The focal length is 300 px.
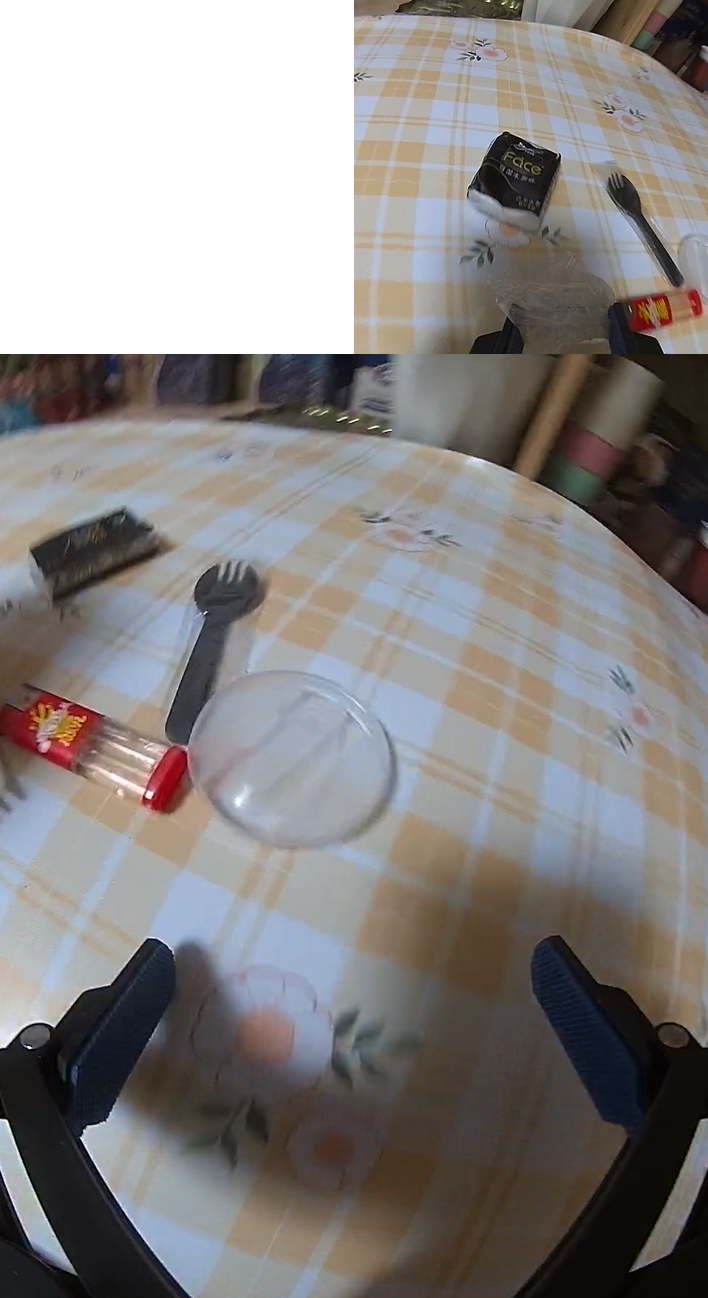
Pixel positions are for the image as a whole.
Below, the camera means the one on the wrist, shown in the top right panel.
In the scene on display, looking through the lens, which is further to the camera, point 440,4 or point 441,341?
point 440,4

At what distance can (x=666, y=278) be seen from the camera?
0.195 metres

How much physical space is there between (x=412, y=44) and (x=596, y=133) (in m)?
0.226

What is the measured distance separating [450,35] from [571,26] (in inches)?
8.49

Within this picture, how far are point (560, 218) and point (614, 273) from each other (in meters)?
0.052

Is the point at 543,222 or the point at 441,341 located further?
the point at 543,222

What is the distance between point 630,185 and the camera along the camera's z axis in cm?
24.3

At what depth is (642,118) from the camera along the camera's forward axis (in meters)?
0.340

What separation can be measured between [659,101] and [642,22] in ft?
0.478

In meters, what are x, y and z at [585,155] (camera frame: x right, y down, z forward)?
(0.046, -0.019, 0.253)

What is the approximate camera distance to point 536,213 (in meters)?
0.173

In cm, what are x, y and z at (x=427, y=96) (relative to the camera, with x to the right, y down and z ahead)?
(-9.0, -7.2, 24.2)

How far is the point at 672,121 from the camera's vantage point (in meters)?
0.372

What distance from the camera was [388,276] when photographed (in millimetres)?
139

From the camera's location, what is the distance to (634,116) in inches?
13.17

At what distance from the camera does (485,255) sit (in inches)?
6.51

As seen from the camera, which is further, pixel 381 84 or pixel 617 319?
pixel 381 84
